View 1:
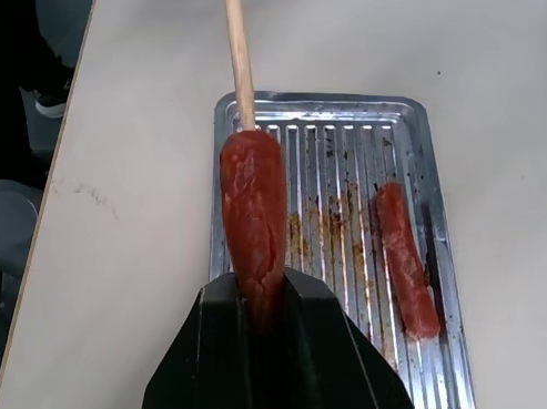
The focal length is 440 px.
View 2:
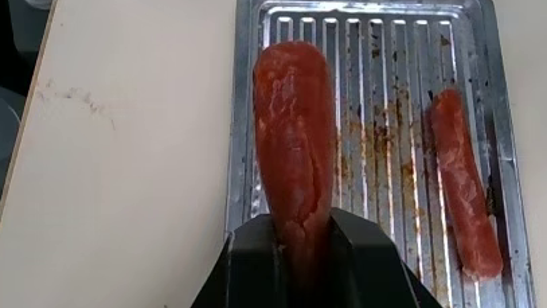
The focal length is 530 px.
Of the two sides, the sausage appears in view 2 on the right.
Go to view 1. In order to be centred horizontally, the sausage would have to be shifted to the left.
